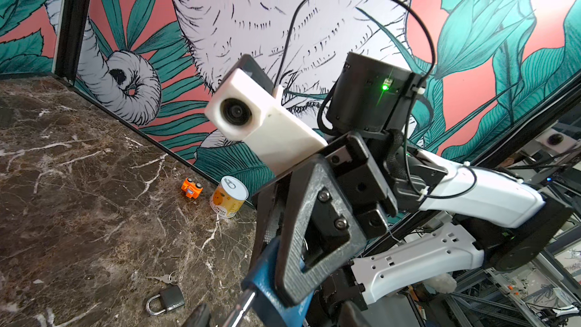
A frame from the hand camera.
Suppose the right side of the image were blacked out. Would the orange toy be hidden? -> no
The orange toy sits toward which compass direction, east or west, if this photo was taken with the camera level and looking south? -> east
